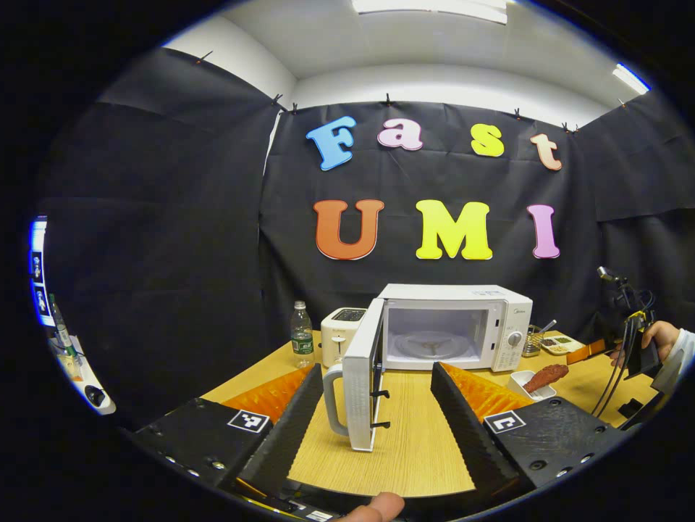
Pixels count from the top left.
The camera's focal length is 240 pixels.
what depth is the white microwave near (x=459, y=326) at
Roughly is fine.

Roughly 24 in from the viewpoint.

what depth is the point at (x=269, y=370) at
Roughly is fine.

Roughly 21 in from the viewpoint.

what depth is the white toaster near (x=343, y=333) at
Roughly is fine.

Roughly 22 in from the viewpoint.

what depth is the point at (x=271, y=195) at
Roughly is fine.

Roughly 39 in from the viewpoint.

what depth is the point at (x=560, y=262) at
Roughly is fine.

Roughly 29 in from the viewpoint.

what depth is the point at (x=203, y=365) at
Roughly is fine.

Roughly 28 in from the viewpoint.

